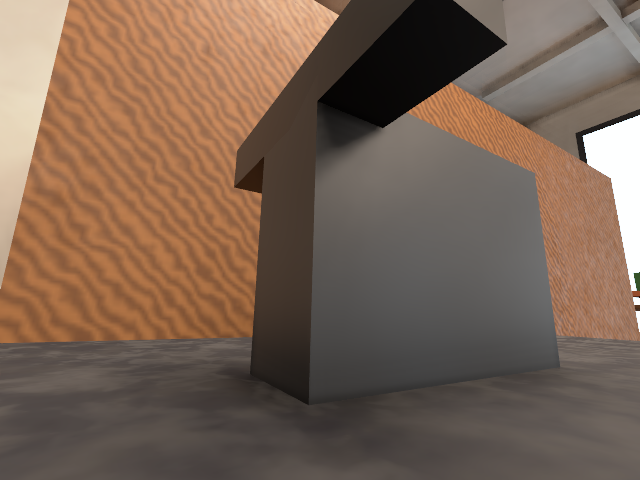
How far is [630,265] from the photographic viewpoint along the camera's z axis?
324.4 centimetres

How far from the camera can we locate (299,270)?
173 millimetres

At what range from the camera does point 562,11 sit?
2.734 metres

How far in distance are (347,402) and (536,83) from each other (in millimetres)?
4598

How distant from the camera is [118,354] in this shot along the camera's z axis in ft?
0.937

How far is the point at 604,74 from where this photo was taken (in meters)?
3.433

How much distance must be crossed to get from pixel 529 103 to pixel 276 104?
4.801 m

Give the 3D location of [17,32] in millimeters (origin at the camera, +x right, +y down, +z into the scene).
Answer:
(-1496, -1026, 1571)

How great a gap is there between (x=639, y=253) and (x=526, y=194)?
4.195 metres

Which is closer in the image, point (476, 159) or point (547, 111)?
point (476, 159)

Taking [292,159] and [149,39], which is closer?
[292,159]

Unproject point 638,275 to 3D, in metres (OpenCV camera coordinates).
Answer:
(2.426, 0.270, 2.420)

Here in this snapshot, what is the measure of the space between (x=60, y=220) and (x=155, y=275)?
18.6cm

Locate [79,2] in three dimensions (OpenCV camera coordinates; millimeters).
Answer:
(-493, -487, 652)

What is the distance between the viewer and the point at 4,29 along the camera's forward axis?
1.546m

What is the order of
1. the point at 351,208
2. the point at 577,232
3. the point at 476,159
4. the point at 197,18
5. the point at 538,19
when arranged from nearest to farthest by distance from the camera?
the point at 351,208, the point at 476,159, the point at 197,18, the point at 577,232, the point at 538,19

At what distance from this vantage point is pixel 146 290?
62.6cm

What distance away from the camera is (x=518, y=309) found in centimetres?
25.5

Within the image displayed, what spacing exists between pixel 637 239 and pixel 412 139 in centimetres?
435.9

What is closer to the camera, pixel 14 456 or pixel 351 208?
pixel 14 456

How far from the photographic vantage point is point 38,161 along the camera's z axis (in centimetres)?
57.2

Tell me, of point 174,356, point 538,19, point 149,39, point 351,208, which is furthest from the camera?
point 538,19

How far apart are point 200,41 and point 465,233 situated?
2.717 ft
